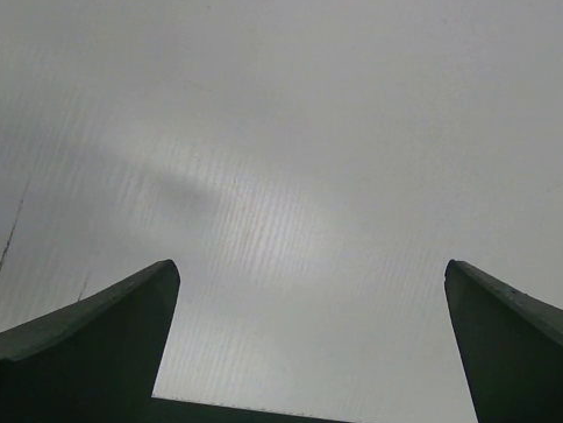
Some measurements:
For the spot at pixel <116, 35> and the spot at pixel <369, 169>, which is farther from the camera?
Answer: The spot at pixel <369, 169>.
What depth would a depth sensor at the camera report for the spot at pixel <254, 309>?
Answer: 289 millimetres.
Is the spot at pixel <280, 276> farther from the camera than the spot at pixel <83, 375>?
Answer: Yes.
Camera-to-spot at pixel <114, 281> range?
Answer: 259 millimetres.
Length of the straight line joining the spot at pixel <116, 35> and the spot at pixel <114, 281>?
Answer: 134 millimetres.
